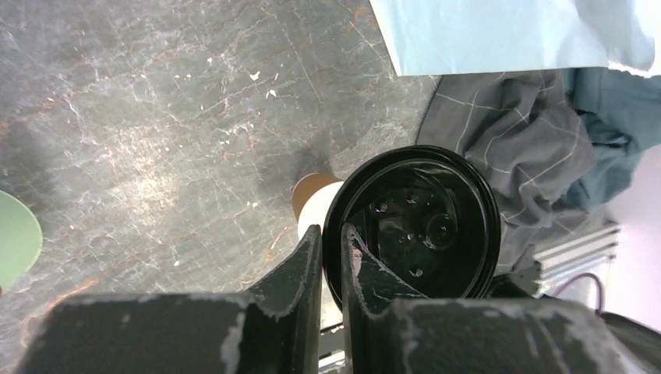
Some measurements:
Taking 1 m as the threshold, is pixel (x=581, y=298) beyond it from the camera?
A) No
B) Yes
A
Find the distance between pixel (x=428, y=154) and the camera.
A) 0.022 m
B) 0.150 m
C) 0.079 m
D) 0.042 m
B
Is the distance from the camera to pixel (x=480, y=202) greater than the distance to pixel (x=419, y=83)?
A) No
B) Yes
A
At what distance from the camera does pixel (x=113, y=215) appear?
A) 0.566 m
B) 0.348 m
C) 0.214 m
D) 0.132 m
B
